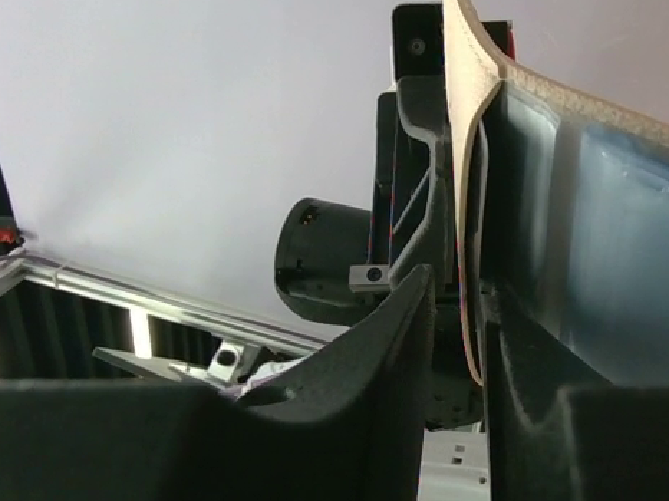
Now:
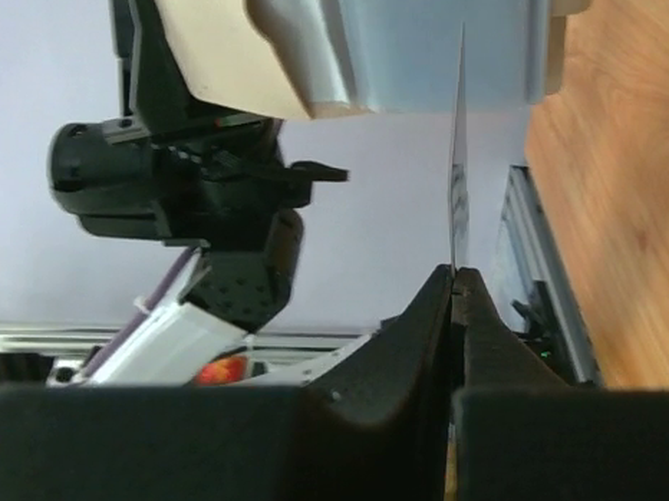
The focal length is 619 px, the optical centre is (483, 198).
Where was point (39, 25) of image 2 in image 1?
[277, 45]
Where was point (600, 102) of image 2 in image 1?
out of view
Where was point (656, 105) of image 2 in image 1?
out of view
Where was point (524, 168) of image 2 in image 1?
out of view
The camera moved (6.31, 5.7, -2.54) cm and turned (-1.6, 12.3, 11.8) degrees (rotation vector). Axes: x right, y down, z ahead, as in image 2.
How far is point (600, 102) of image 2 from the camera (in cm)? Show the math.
Same point in image 1: out of view, so can't triangulate
Estimated depth ≈ 48.7 cm
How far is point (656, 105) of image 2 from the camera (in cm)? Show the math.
Same point in image 1: out of view, so can't triangulate
Estimated depth ≈ 38.3 cm
